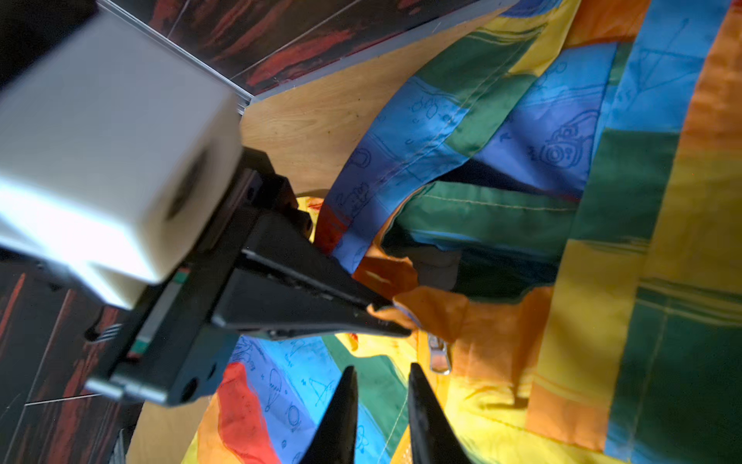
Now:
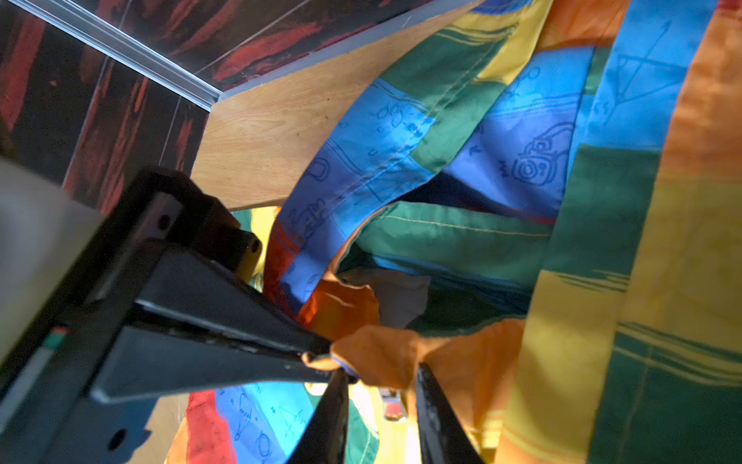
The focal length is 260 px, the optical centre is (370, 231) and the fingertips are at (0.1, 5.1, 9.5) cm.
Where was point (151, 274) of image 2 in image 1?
[252, 230]
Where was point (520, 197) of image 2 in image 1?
[548, 178]
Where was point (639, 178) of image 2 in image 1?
[659, 156]
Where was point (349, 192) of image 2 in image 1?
[390, 176]
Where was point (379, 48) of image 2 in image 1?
[410, 52]
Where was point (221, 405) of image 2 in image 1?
[251, 380]
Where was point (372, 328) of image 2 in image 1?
[426, 288]
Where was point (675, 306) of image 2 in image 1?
[692, 261]
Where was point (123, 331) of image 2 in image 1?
[234, 273]
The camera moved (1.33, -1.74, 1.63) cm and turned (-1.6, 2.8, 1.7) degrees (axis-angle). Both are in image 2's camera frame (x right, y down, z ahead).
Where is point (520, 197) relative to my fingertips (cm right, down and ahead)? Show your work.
In image 1: (548, 178)
Lens distortion: small, but non-square pixels can throw off triangulation
Depth by eye ≈ 12.2 cm
Right of the camera = (x - centre x) × depth / focal length = (520 - 370) × 12.2 / 260 = 7.0 cm
Down from the camera = (y - centre y) × depth / focal length = (197 - 231) × 12.2 / 260 = -1.6 cm
Offset = (right, down, depth) - fingertips = (7.0, -1.6, 12.2) - (0.1, 5.1, 9.5) = (6.9, -6.7, 2.7) cm
Between the fingers? no
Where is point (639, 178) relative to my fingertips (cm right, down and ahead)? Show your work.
In image 1: (659, 156)
Lens distortion: small
Corrected for the turn = (659, 156) rotated by (1.6, -2.8, -1.7) degrees = (632, 144)
Parallax in y = 144 - 178 = -34 px
Pixels from centre = 144 - 231 = -87 px
Depth = (focal length × move down - pixels from centre × move ahead) / parallax = (260 × (-1.74) - (-87) × 1.63) / (-34) = (-452.4 - (-141.81)) / (-34) = -310.59 / (-34) = 9.1 cm
Right of the camera ≈ 9.5 cm
Down from the camera ≈ -1.7 cm
Offset = (right, down, depth) - fingertips = (9.5, -1.7, 9.1) - (0.1, 5.1, 9.5) = (9.4, -6.8, -0.4) cm
Between the fingers? no
